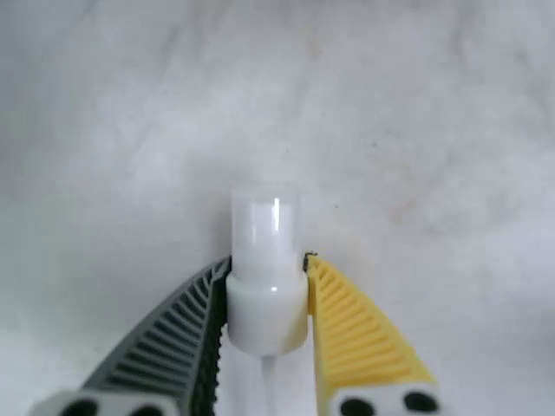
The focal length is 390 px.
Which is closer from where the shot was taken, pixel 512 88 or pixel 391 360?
pixel 391 360

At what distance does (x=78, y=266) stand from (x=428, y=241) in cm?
12.5

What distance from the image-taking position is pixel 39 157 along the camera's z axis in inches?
5.10

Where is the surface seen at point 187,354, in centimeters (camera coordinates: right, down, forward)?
(-2.1, 3.3, 9.0)

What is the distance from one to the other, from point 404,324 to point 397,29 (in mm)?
104

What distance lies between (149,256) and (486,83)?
5.01 inches

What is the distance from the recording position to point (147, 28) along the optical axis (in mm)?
120

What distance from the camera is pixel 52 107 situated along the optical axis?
12.8 centimetres

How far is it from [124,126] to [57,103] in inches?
0.86

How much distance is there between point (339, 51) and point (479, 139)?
55 mm

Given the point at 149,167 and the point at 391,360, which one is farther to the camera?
the point at 149,167

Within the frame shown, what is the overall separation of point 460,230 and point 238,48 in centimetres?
9.8

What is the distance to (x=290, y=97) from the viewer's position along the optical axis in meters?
0.124

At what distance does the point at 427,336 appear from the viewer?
0.501 ft

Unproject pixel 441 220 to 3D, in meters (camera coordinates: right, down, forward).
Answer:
(0.057, 0.004, 0.138)

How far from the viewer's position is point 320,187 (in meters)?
0.134

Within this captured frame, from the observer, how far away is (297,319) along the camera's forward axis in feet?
0.374

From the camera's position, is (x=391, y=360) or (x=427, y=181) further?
(x=427, y=181)

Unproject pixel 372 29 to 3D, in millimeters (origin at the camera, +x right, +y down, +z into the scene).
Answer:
(28, -54, 118)

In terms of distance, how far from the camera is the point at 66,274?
0.462ft

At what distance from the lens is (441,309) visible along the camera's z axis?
149 millimetres
